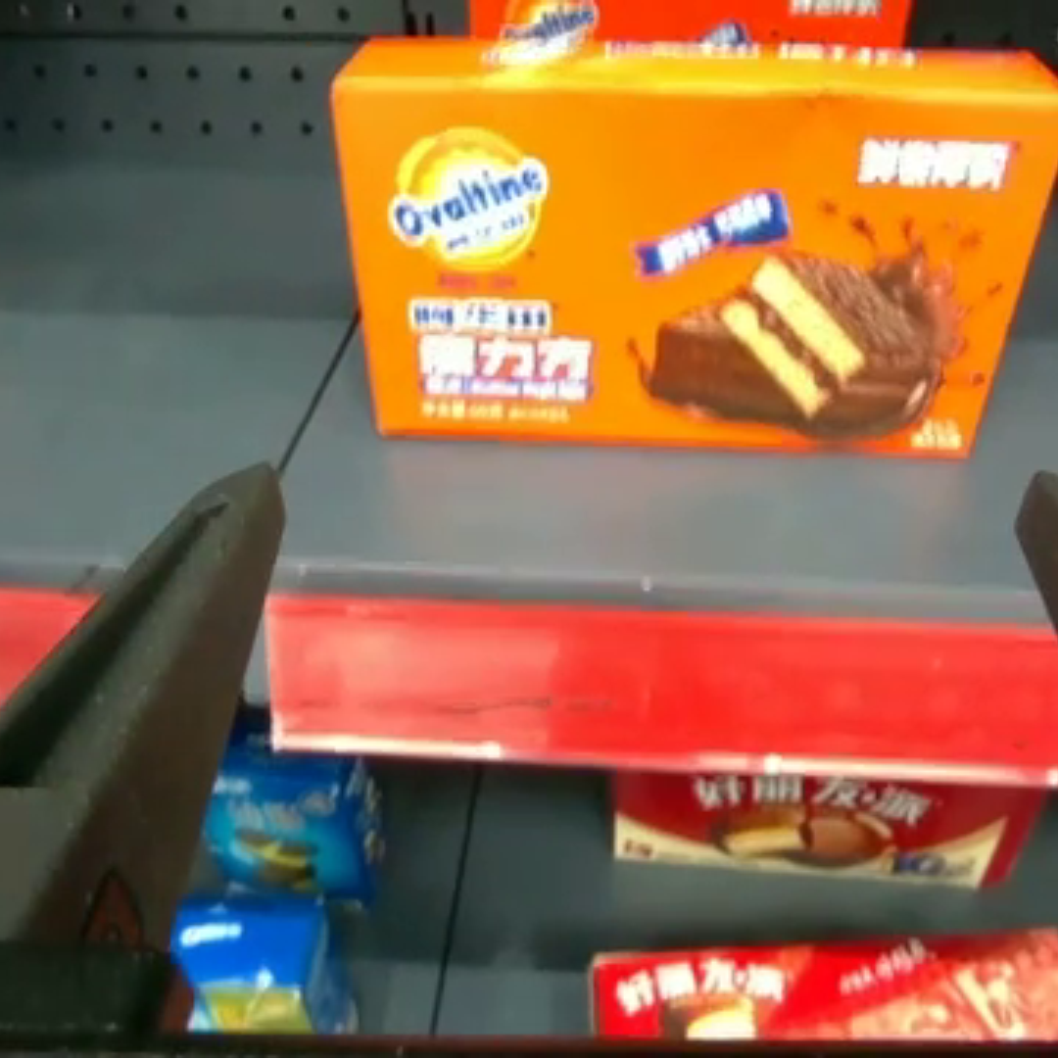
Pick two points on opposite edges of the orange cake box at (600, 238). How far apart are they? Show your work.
Physical span ≈ 20.9 cm
Opposite edges: (348, 228), (1026, 256)
Span in the image = sqrt((1026 - 348)^2 + (256 - 228)^2) = 679 px
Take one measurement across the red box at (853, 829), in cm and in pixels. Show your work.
Physical span ≈ 28.1 cm
Opposite edges: (616, 816), (1024, 839)
Span in the image = sqrt((1024 - 616)^2 + (839 - 816)^2) = 409 px
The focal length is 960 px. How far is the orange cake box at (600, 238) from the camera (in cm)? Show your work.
Depth = focal length * physical span / span in the image = 960 * 20.9 / 679 = 29.5 cm
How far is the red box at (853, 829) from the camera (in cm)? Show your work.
Depth = focal length * physical span / span in the image = 960 * 28.1 / 409 = 66.0 cm
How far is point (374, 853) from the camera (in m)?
0.68
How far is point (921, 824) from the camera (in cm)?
65.5
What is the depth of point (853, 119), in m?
0.27
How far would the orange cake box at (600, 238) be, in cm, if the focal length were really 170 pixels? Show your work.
Depth = focal length * physical span / span in the image = 170 * 20.9 / 679 = 5.2 cm
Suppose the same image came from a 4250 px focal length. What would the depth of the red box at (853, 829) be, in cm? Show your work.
Depth = focal length * physical span / span in the image = 4250 * 28.1 / 409 = 292.0 cm
